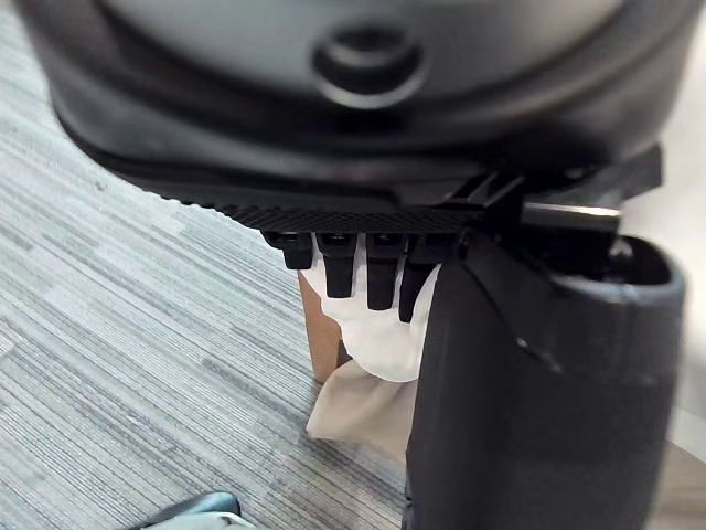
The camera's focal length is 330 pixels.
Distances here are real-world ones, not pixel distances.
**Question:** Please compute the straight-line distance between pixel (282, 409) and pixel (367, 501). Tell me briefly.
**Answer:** Approximately 9.3 inches.

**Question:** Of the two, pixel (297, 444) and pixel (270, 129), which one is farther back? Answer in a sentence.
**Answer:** The farther one is pixel (297, 444).

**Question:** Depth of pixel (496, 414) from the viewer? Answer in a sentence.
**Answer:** I'd estimate 1.9 inches.

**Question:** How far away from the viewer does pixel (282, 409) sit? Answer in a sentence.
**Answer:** The depth is 26.3 inches.

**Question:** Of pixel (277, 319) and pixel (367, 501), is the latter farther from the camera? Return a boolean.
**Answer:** false

